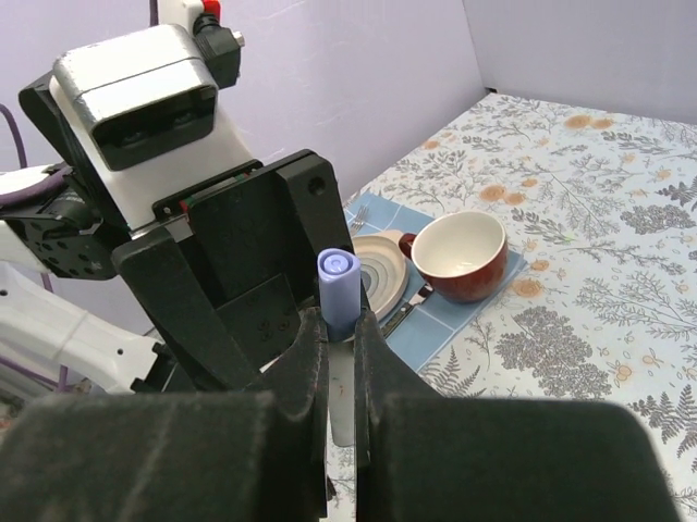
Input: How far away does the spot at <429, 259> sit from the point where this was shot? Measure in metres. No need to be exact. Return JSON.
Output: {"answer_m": 0.54}
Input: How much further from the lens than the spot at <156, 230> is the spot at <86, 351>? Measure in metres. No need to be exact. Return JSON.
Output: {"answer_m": 0.28}
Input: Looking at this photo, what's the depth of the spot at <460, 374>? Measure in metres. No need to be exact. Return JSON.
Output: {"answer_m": 0.48}
